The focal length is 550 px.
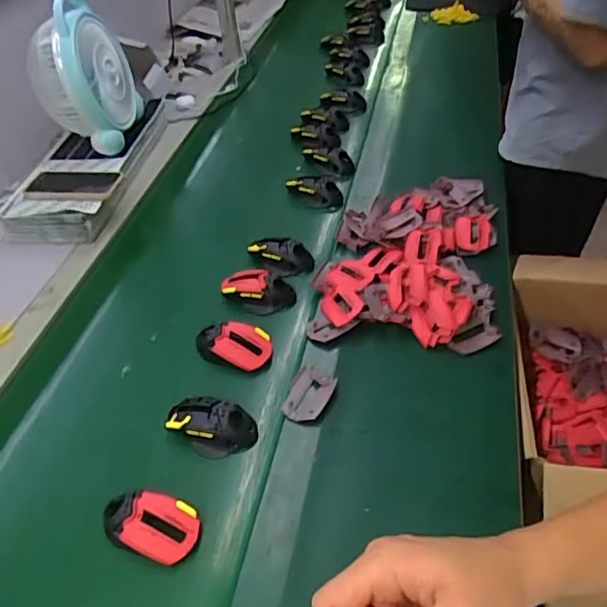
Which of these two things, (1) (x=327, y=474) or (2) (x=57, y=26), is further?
(2) (x=57, y=26)

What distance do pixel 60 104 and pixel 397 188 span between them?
706 mm

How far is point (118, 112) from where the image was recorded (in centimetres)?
106.1

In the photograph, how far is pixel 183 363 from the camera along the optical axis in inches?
31.57

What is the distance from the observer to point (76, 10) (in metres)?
1.001

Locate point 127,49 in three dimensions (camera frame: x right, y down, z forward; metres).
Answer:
(-0.372, -0.540, 1.231)

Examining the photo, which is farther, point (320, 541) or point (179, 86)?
point (179, 86)

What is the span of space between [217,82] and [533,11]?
0.813m

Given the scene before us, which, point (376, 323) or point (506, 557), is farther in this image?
point (376, 323)

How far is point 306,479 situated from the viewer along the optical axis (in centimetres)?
64.4

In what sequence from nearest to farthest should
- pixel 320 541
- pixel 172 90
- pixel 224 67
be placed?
pixel 320 541, pixel 172 90, pixel 224 67

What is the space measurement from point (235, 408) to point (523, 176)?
2.271 ft

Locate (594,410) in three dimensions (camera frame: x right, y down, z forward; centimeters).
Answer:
(47.6, 17.5, 86.9)

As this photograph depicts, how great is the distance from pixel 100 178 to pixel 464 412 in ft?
2.409

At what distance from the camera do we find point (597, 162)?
0.988 metres

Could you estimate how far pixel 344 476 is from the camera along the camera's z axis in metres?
0.647

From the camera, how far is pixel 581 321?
937 mm

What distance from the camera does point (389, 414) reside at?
0.709 m

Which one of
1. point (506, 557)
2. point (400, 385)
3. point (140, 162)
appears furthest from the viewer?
point (140, 162)

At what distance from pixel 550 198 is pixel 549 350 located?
297 millimetres

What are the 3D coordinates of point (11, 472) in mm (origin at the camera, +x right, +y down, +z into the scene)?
(-356, 207, 689)

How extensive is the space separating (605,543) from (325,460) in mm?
396

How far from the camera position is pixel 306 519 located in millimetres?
611
